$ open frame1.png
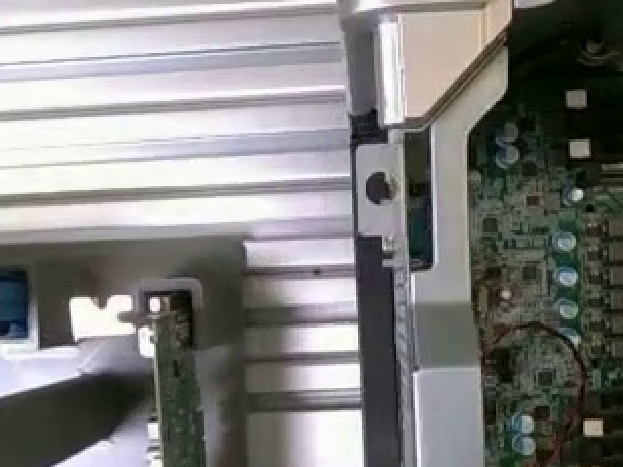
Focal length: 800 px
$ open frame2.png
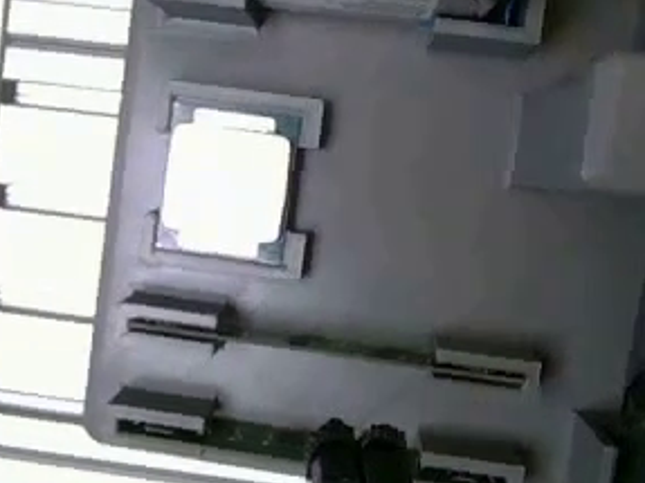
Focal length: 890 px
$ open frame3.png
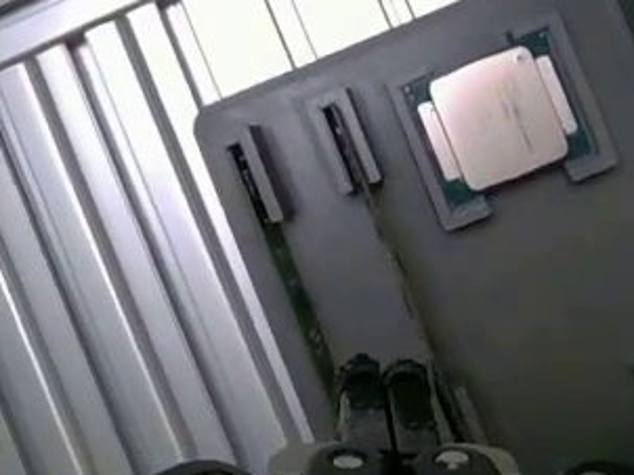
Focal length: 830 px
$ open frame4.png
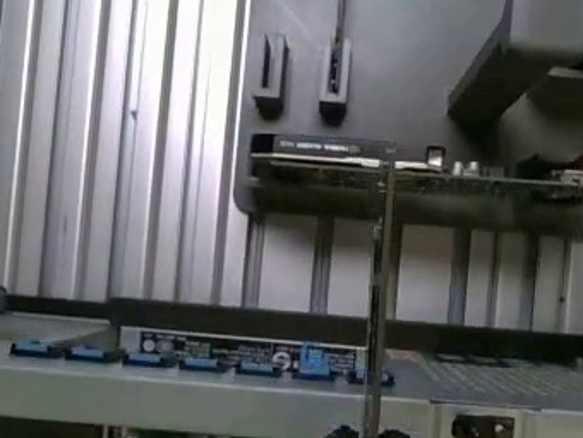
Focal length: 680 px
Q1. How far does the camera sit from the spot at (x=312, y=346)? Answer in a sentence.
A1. The camera sees the spot at (x=312, y=346) at a depth of 36 centimeters.

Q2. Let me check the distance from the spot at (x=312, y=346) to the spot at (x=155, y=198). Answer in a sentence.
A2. A string stretched from the spot at (x=312, y=346) to the spot at (x=155, y=198) would measure 12 centimeters.

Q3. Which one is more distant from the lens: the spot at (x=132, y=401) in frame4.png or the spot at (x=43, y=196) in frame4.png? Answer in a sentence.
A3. When the spot at (x=132, y=401) in frame4.png and the spot at (x=43, y=196) in frame4.png are compared by camera distance, the farther is the spot at (x=43, y=196) in frame4.png.

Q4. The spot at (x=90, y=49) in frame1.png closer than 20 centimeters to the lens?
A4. No.

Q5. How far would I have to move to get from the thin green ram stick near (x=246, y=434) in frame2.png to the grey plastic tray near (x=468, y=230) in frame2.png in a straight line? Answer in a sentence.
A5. The estimated distance from the grey plastic tray near (x=468, y=230) in frame2.png to the thin green ram stick near (x=246, y=434) in frame2.png is 11 centimeters.

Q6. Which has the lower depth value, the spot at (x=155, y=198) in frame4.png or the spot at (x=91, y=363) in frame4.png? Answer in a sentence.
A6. Between the spot at (x=155, y=198) in frame4.png and the spot at (x=91, y=363) in frame4.png, the one closer to the camera is the spot at (x=91, y=363) in frame4.png.

